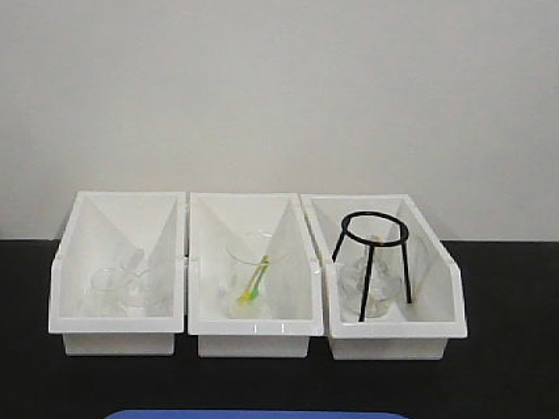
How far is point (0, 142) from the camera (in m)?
0.947
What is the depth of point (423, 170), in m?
0.970
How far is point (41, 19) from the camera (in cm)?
87.6
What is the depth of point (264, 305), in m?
0.859
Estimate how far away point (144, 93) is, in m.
0.921
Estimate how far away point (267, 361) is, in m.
0.767
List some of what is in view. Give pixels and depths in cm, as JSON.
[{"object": "glass alcohol burner", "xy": [353, 254], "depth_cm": 93.9}, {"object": "green plastic spatula", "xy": [255, 294], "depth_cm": 84.7}, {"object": "glass beaker in middle bin", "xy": [252, 286], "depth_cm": 83.4}, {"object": "black metal tripod stand", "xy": [345, 220], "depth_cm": 91.0}, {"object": "glassware in left bin", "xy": [120, 288], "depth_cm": 87.9}]
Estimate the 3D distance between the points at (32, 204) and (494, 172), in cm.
70.4
